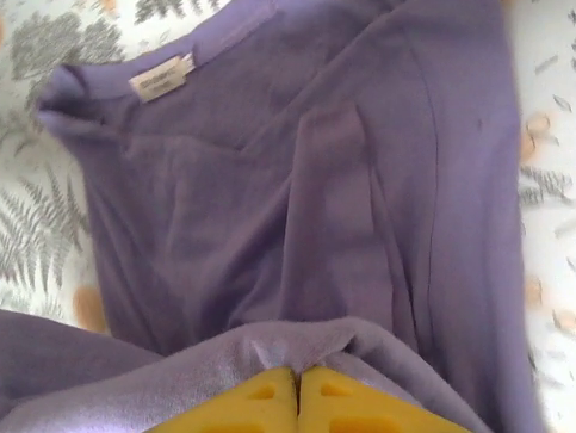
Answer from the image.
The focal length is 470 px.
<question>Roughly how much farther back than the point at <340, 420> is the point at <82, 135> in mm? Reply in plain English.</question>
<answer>Behind the point at <340, 420>, at a greater camera distance, sits the point at <82, 135>, by 246 mm.</answer>
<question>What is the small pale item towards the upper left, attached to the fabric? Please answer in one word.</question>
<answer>Label</answer>
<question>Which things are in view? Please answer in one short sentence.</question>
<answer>A purple garment with a label, a patterned fabric surface and the yellow jaws of a gripper are in view.</answer>
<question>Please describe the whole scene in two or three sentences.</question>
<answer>A purple garment lies spread over a white surface printed with grey plants and orange shapes. A pale label is attached inside its neckline, and part of the fabric is folded. The yellow jaws of a gripper are at the bottom edge, next to a raised fold of the cloth.</answer>
